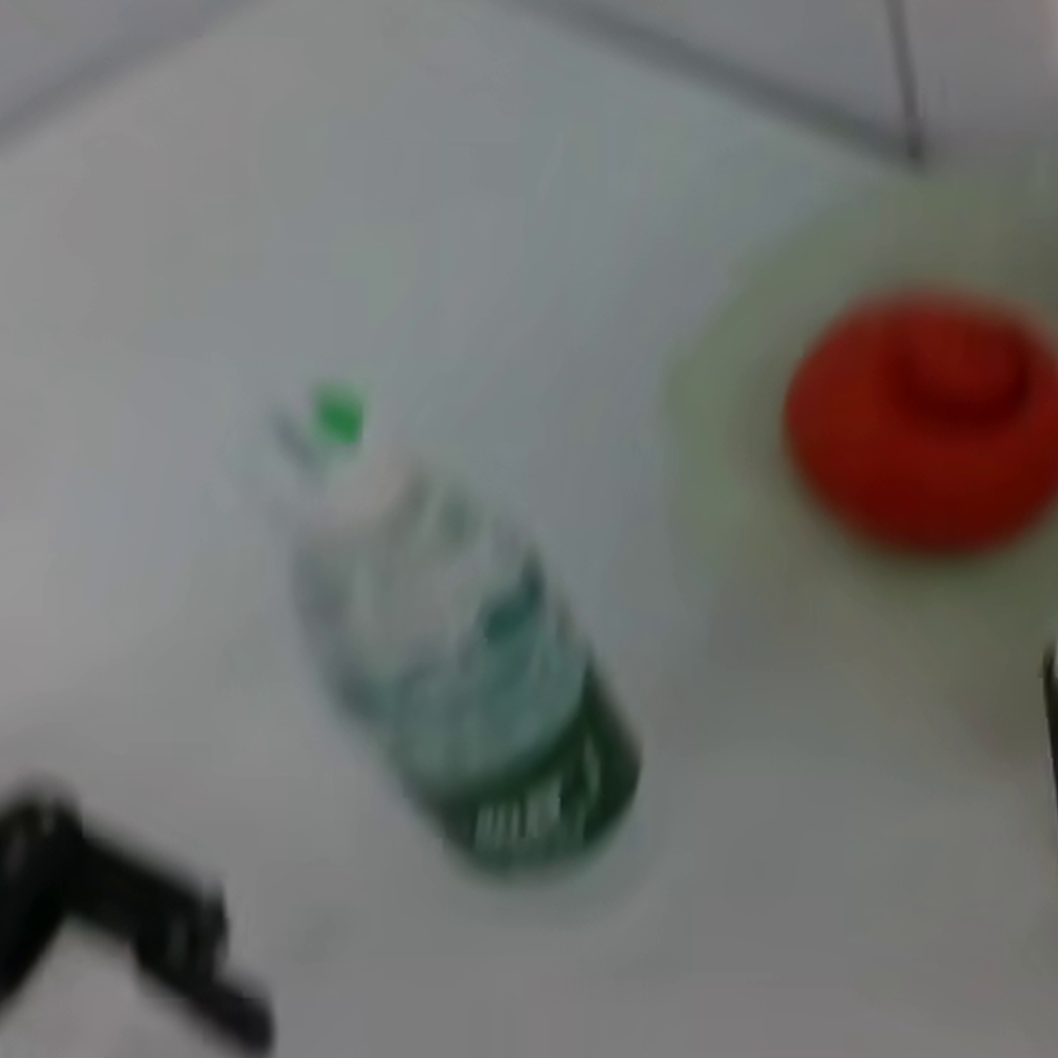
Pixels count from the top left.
Grasp planning: width of the bottle at 446,641? Use a full sentence.
To grasp the bottle at 446,641, the gripper must open about 5 cm.
Work out how far the bottle at 446,641 is from the camera's viewpoint. Use a full sentence.
The picture puts the bottle at 446,641 at a depth of 32 cm.
